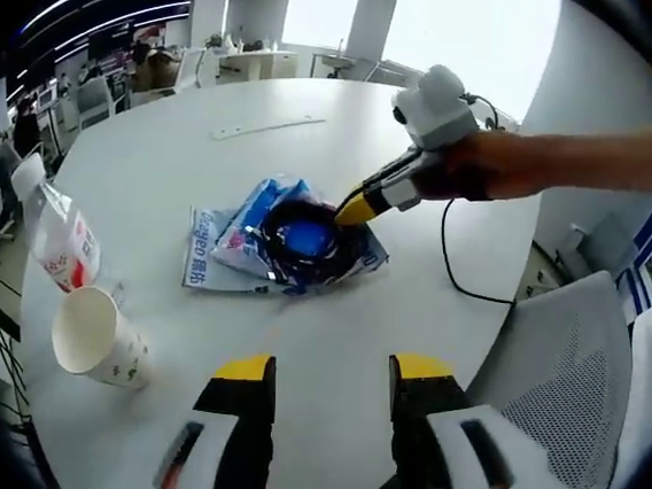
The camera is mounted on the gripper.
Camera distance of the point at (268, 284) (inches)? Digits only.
8.6
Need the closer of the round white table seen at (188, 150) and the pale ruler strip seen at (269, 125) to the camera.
round white table
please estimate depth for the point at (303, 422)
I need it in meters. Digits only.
0.150
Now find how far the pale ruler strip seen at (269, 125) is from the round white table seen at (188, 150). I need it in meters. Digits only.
0.194
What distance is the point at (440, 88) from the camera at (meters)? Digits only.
0.161
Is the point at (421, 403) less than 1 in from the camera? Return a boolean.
false
